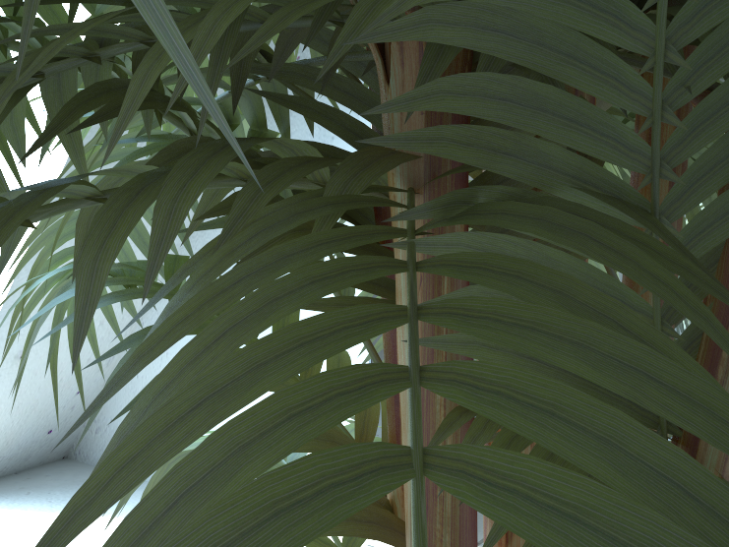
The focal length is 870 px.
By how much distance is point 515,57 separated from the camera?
0.23 m

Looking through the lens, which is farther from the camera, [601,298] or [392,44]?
[392,44]

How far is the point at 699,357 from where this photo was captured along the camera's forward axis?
281mm

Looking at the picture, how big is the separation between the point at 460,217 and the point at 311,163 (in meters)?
0.07

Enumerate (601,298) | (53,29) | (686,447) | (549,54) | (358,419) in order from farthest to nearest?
(358,419) → (686,447) → (53,29) → (549,54) → (601,298)

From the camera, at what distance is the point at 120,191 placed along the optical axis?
0.28 m

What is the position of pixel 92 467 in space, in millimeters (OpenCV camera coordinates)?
(-739, 529, 2352)

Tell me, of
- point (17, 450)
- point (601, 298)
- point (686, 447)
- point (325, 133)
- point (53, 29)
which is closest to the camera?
point (601, 298)

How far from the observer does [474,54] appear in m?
0.31

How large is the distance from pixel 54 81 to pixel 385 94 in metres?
0.13

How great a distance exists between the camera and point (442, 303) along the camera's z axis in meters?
0.21

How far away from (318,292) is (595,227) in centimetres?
7

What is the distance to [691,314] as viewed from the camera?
0.66ft

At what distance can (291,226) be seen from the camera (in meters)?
0.25

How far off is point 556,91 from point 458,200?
0.04 meters

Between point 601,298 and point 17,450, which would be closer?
point 601,298

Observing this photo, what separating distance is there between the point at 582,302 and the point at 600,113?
0.06 metres

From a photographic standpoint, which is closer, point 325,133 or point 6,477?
point 325,133

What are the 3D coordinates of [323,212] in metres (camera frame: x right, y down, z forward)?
(-0.01, -0.02, 0.26)

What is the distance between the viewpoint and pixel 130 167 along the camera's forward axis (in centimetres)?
29

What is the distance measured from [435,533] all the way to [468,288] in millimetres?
107

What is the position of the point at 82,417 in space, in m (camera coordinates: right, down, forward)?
(-0.07, 0.03, 0.21)

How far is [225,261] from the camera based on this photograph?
0.24 meters
